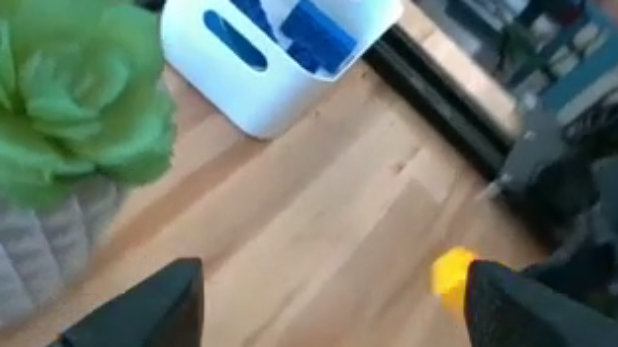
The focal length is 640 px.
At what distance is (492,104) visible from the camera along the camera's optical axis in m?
0.738

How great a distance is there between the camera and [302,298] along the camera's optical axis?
0.423 metres

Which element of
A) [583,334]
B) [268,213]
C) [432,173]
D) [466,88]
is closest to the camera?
[583,334]

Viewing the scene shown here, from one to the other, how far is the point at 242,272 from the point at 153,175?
183mm

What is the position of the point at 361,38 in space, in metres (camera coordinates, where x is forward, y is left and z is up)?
(0.583, -0.047, 0.121)

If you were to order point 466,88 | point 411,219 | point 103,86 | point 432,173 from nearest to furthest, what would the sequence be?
point 103,86
point 411,219
point 432,173
point 466,88

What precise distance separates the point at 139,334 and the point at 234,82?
398 mm

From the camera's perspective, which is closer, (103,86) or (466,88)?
(103,86)

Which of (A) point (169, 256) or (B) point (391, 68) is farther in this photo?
(B) point (391, 68)

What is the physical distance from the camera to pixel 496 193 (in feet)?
2.055

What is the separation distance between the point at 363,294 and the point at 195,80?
200 millimetres

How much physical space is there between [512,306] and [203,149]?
1.245ft

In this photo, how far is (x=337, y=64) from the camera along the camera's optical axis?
56.6 cm

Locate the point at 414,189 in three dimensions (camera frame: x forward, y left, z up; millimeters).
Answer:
(567, -92, -14)

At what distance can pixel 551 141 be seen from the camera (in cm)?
70.5

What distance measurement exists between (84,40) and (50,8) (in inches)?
0.60

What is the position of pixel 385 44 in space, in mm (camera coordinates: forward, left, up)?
(651, -76, 130)

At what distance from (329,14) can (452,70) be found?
0.210m

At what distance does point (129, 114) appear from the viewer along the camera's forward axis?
227 mm

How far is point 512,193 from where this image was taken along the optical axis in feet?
2.024

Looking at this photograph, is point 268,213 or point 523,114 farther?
point 523,114

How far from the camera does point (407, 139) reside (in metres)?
0.606

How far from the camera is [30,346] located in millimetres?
309
